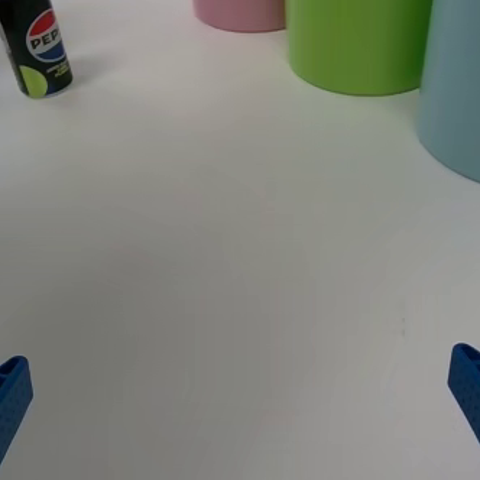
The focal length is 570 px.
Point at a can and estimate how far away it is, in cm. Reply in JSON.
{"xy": [22, 7], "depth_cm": 46.5}
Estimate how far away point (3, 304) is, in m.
0.345
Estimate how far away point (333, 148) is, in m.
0.441
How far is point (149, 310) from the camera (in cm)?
33.6
